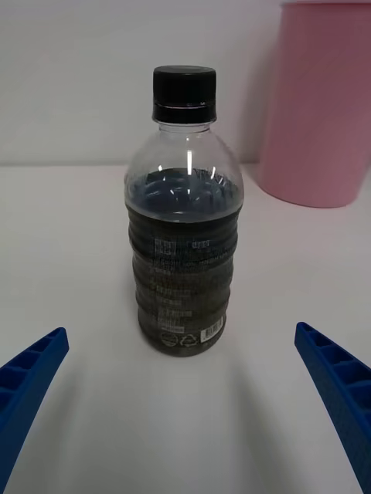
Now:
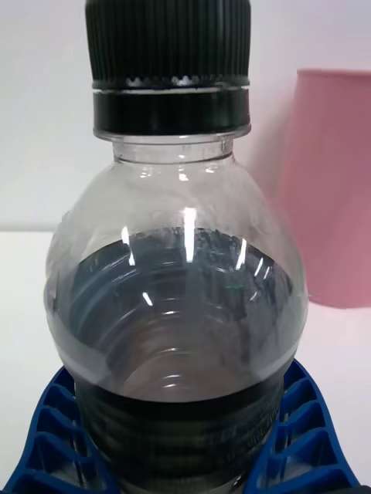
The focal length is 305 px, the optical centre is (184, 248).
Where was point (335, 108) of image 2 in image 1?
[311, 33]
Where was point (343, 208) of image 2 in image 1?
[318, 120]
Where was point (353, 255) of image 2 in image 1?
[327, 160]
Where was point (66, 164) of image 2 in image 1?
[87, 102]
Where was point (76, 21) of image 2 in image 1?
out of view
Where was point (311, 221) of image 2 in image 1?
[294, 134]
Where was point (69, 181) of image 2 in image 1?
[90, 118]
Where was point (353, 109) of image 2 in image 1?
[324, 33]
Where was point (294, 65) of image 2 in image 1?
[282, 0]
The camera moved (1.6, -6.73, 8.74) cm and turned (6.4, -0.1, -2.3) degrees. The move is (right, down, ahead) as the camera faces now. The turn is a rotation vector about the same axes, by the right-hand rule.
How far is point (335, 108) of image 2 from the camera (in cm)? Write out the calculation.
Match in image 1: (311, 33)
Lens distortion: small
With the camera's turn undone = (311, 33) rotated by (-6.4, 0.1, 2.3) degrees = (310, 85)
Parallax in x = 310 − 335 = -25 px
Pixels from centre = 310 − 184 = 126 px
Depth = (focal length × move right − pixels from centre × move ahead) / parallax = (305 × 1.6 − 126 × 8.74) / (-25) = (488 − 1101.24) / (-25) = -613.24 / (-25) = 24.5 cm
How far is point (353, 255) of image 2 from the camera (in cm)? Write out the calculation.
Match in image 1: (327, 160)
Lens distortion: small
With the camera's turn undone = (327, 160) rotated by (-6.4, 0.1, 2.3) degrees = (327, 201)
Parallax in y = 201 − 255 = -54 px
Pixels from centre = 201 − 248 = -47 px
Depth = (focal length × move down − pixels from centre × move ahead) / parallax = (305 × (-6.73) − (-47) × 8.74) / (-54) = (-2052.65 − (-410.78)) / (-54) = -1641.87 / (-54) = 30.4 cm
